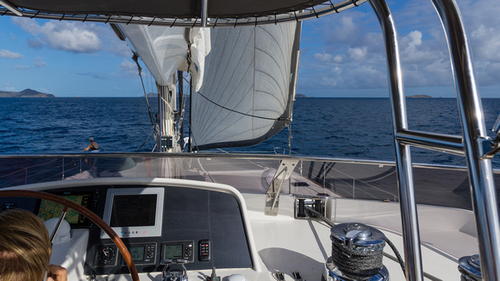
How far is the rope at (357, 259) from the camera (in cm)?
114.7
